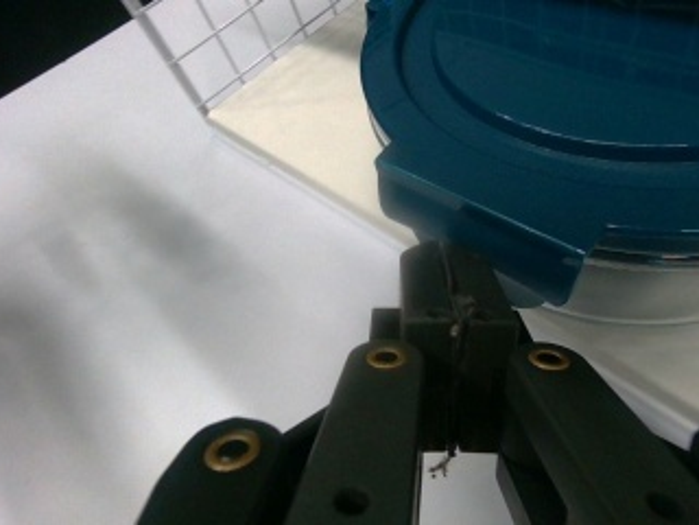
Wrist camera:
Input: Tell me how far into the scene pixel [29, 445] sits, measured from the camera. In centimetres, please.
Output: Estimated at 19.1 cm.
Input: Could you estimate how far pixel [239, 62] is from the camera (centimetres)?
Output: I'd estimate 32.0 cm.
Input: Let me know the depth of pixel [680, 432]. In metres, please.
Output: 0.126 m, roughly.
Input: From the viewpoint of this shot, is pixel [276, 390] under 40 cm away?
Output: Yes.
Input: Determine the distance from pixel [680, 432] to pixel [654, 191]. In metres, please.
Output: 0.088 m or so.
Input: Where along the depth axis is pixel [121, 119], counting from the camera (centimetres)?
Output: It's 32.1 cm away.
